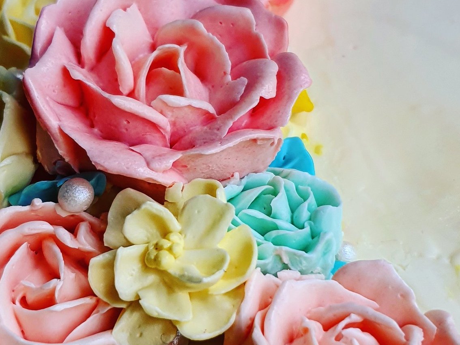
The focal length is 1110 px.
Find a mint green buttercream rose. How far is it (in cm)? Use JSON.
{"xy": [289, 220], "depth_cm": 23.3}
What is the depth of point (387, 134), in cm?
27.4
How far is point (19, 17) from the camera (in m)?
0.276
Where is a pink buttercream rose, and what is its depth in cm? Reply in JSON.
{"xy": [162, 78], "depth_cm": 23.0}
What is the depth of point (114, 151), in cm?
22.3
